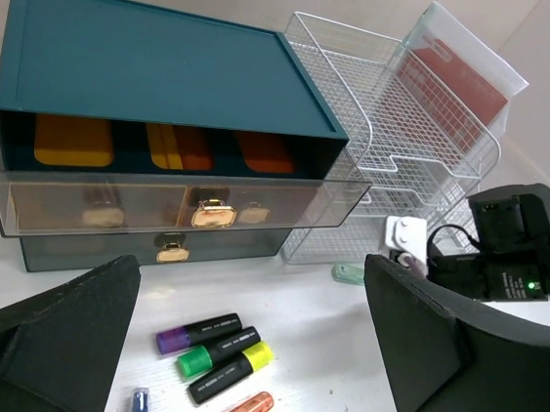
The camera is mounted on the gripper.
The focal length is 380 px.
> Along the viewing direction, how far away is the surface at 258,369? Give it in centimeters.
The depth is 44.4 centimeters.
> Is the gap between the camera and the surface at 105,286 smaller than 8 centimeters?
No.
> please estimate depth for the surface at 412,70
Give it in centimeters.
I'd say 66.5 centimeters.
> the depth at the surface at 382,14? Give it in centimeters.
Roughly 69.0 centimeters.
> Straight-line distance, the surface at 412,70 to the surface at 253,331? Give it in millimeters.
Looks like 506 millimeters.
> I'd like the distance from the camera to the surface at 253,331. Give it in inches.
18.6 inches from the camera.
